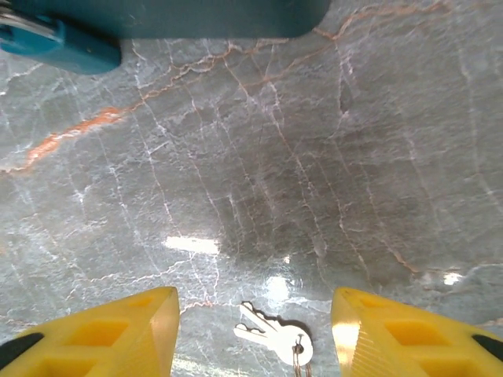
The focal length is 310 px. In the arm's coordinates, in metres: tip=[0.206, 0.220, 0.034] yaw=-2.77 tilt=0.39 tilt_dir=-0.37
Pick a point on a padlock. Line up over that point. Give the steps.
Padlock: pixel (45, 39)
Going straight down, the gripper lands at: (272, 270)
Offset right in the image: about -0.061 m
Offset up in the image: about 0.077 m
Image right, in the arm's axes = (cos(yaw), sin(yaw)) = (cos(-2.77), sin(-2.77)) = (-0.932, -0.363)
Image up, in the arm's axes = (-sin(yaw), cos(yaw)) = (0.363, -0.932)
Move = offset right * image right + offset up * image up = -0.061 * (-0.932, -0.363) + 0.077 * (0.363, -0.932) = (0.085, -0.050) m
Goal = tip + move = (0.206, 0.220) + (0.085, -0.050) = (0.291, 0.170) m
Distance to move = sqrt(0.085^2 + (-0.050)^2) = 0.099 m
Lined up before the move (within 0.02 m)? 0.099 >= 0.02, so no
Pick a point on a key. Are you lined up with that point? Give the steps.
Key: pixel (280, 338)
Going straight down, the gripper lands at: (272, 270)
Offset right in the image: about 0.003 m
Offset up in the image: about -0.028 m
Image right, in the arm's axes = (cos(yaw), sin(yaw)) = (cos(-2.77), sin(-2.77)) = (-0.932, -0.363)
Image up, in the arm's axes = (-sin(yaw), cos(yaw)) = (0.363, -0.932)
Move = offset right * image right + offset up * image up = 0.003 * (-0.932, -0.363) + (-0.028) * (0.363, -0.932) = (-0.013, 0.025) m
Goal = tip + move = (0.206, 0.220) + (-0.013, 0.025) = (0.193, 0.245) m
Distance to move = sqrt((-0.013)^2 + 0.025^2) = 0.028 m
Lined up (within 0.02 m)? 0.028 >= 0.02, so no
